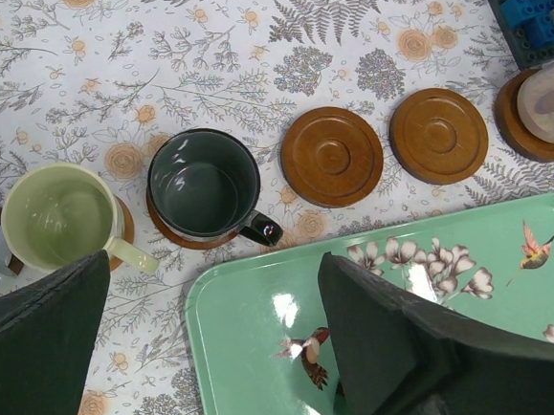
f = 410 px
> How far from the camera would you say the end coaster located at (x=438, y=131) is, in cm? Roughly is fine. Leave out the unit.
45
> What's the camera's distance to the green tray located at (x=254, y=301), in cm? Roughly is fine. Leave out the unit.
41
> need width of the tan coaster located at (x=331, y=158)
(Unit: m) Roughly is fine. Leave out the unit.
0.11
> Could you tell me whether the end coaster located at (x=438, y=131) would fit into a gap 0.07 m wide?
No.
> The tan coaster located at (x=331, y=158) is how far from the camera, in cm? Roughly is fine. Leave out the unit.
44
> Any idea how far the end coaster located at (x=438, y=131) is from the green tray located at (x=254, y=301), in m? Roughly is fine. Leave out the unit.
0.28
